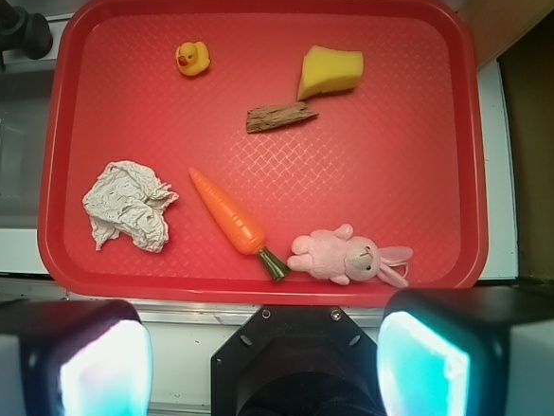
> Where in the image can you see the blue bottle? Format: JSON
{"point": null}
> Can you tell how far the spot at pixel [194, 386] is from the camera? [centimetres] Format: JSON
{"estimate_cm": 27.3}
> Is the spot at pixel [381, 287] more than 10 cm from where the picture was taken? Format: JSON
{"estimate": true}
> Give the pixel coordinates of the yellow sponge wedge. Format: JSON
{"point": [331, 73]}
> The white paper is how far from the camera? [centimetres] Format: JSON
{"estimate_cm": 26.4}
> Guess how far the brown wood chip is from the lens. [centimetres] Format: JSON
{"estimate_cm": 28.9}
